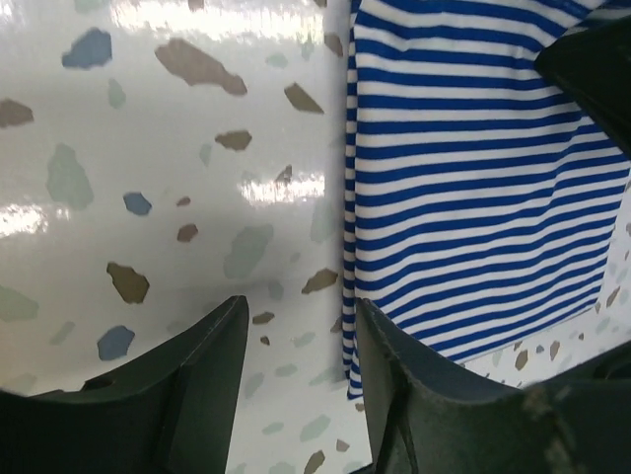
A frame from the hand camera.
The striped cloth near (485, 185) sideways from the fingers: how far? A rough figure will do. Say it as you would aloud.
Answer: four inches right
The striped cloth near (485, 185) — how far ahead of the fingertips along the approach axis? A rough figure will do. Say it as you would aloud.
Answer: three inches
